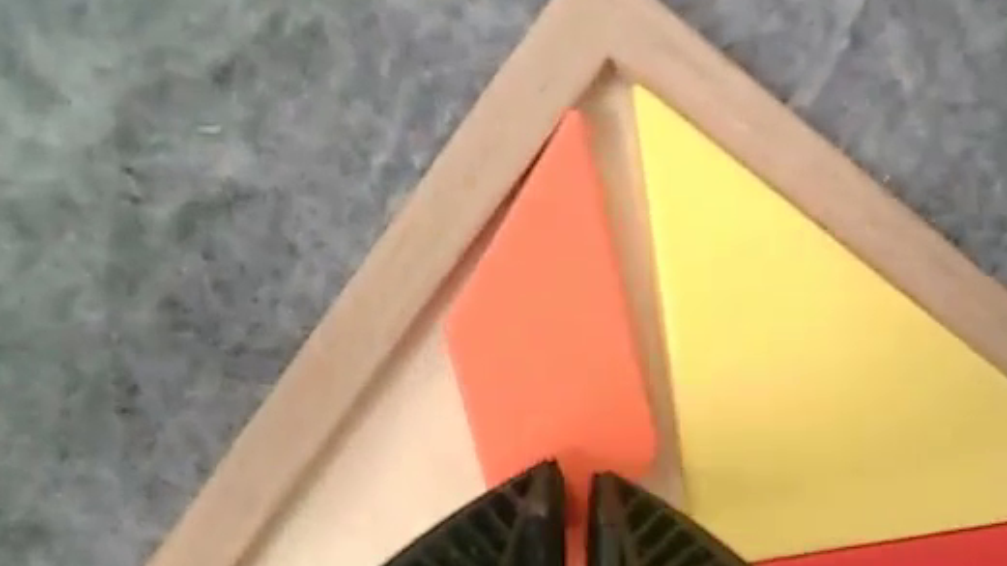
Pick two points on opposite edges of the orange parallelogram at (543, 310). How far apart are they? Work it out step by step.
Actual size ≈ 2.8 cm
Edge pixels: (443, 334), (625, 291)
Apparent size = √((625 − 443)² + (334 − 291)²) = 187 px
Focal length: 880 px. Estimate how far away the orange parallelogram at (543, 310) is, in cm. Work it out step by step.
Distance from the camera = focal length × actual size ÷ apparent size = 880 × 2.8 ÷ 187 = 13.2 cm
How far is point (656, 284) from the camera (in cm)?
13.0
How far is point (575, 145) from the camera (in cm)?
12.4
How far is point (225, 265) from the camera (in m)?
0.128
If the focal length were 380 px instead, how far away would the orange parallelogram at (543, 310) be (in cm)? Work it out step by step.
Distance from the camera = focal length × actual size ÷ apparent size = 380 × 2.8 ÷ 187 = 5.7 cm
